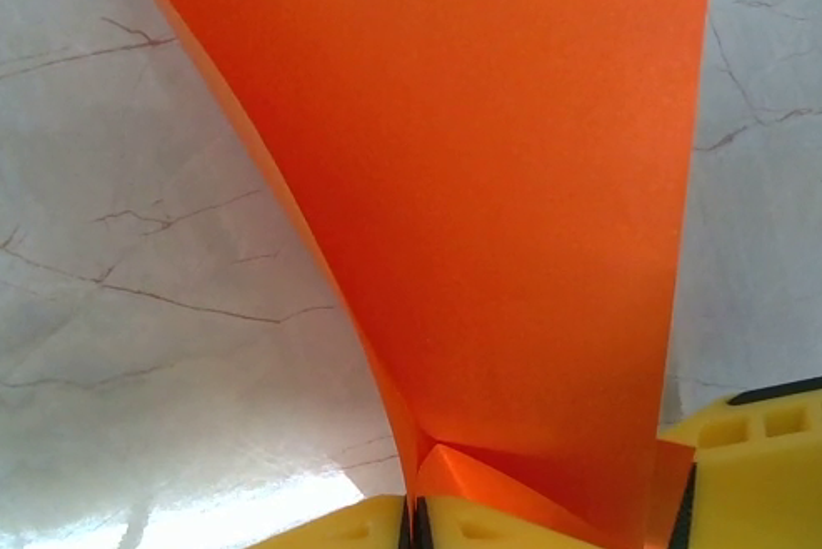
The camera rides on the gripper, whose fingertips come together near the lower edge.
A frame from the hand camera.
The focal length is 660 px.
Q: Within 20 millimeters, is the end effector aimed at the orange paper at <459, 60>?
A: No
Q: Estimate how much forward motion is left before the fingertips come level with the orange paper at <459, 60>. Reply in plain English.
A: The remaining forward travel before the fingers are even with the orange paper at <459, 60> is 58 millimeters.
